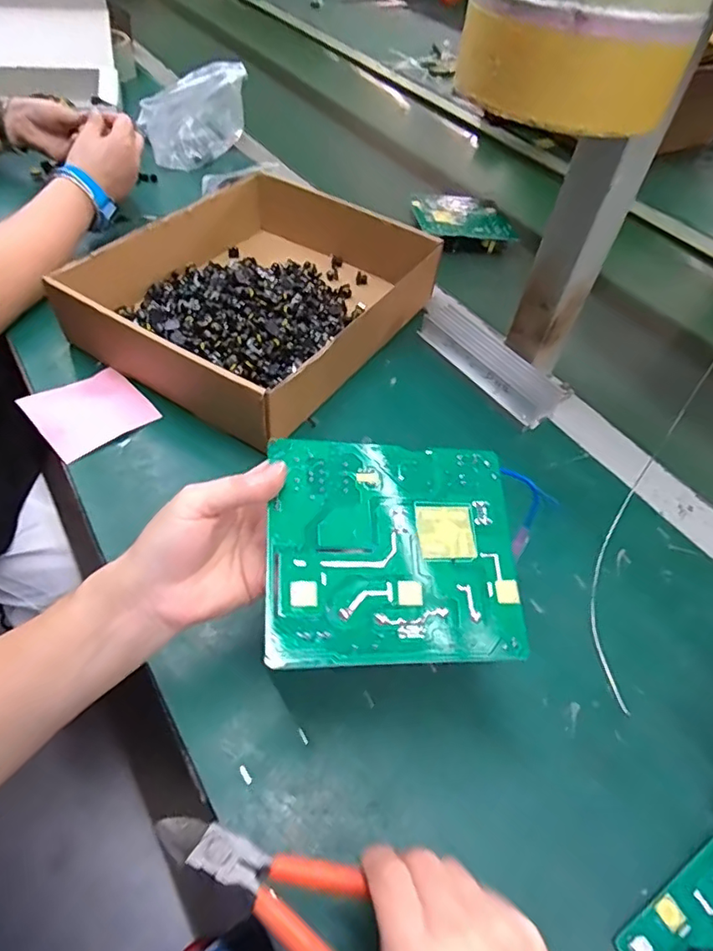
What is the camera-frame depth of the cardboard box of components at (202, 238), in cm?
55.7
